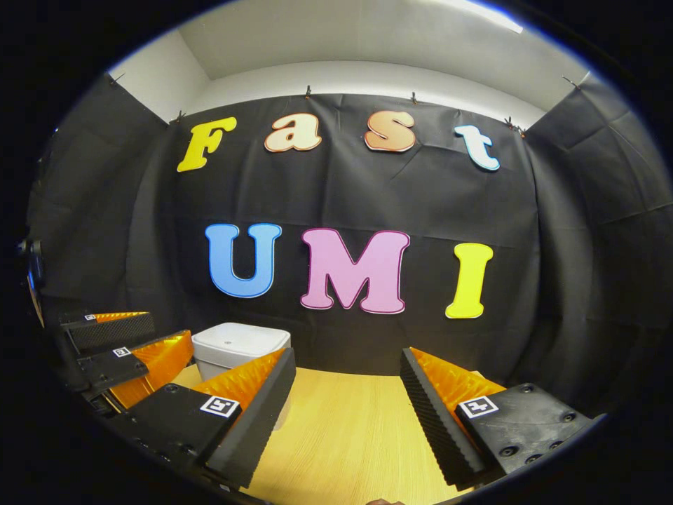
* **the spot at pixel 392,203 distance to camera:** 32.3 in
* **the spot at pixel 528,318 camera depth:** 29.1 in
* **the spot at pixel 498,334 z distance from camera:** 29.6 in
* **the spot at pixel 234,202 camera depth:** 34.3 in
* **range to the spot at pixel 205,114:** 35.1 in
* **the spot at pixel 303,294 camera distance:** 33.2 in
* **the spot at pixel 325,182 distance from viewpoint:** 33.3 in
